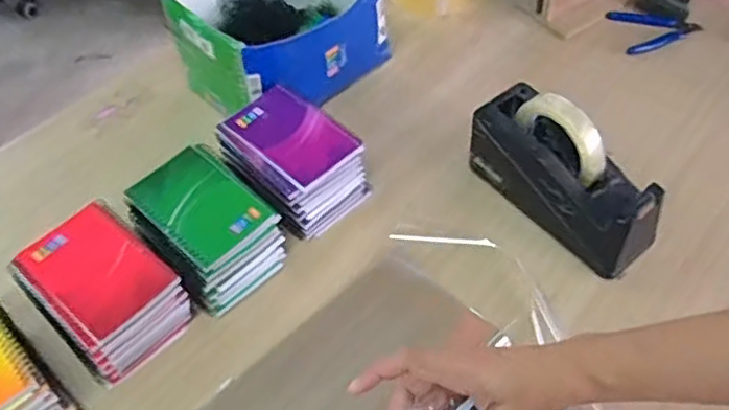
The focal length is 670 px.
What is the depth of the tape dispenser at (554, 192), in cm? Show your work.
Edges: (483, 103), (652, 244)
Physical size ~ 22.7 cm
Size in the image = sqrt((652 - 483)**2 + (244 - 103)**2) = 220 px
Depth = focal length * physical size / size in the image = 670 * 22.7 / 220 = 69.1 cm
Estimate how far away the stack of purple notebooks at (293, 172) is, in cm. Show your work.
Edges: (248, 105), (351, 211)
Physical size ~ 16.1 cm
Size in the image = sqrt((351 - 248)**2 + (211 - 105)**2) = 148 px
Depth = focal length * physical size / size in the image = 670 * 16.1 / 148 = 72.9 cm
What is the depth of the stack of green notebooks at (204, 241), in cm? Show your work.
Edges: (161, 165), (259, 286)
Physical size ~ 15.8 cm
Size in the image = sqrt((259 - 161)**2 + (286 - 165)**2) = 156 px
Depth = focal length * physical size / size in the image = 670 * 15.8 / 156 = 67.9 cm
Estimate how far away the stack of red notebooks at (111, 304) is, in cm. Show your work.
Edges: (55, 227), (159, 352)
Physical size ~ 15.4 cm
Size in the image = sqrt((159 - 55)**2 + (352 - 227)**2) = 163 px
Depth = focal length * physical size / size in the image = 670 * 15.4 / 163 = 63.3 cm
